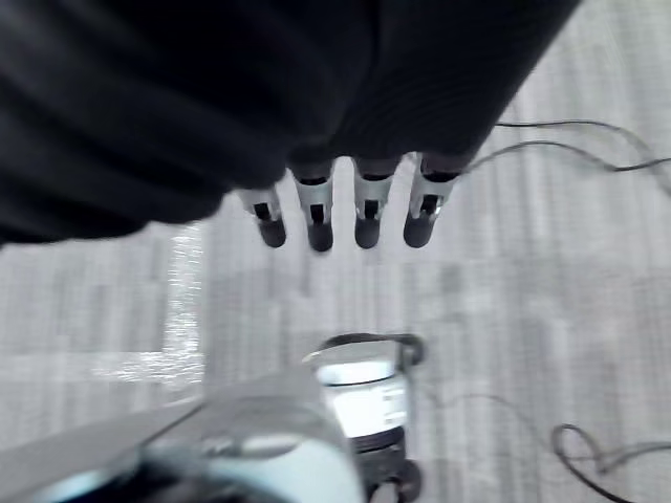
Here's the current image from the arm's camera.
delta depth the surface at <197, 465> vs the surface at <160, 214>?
Roughly 4.3 in.

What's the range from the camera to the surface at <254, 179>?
It's about 2.8 in away.

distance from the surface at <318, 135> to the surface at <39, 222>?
Best guess: 3.0 in.

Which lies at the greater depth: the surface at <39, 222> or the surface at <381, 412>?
The farther one is the surface at <381, 412>.

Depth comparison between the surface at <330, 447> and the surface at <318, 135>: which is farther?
The more distant is the surface at <330, 447>.

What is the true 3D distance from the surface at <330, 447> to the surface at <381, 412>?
My estimate is 4.1 in.

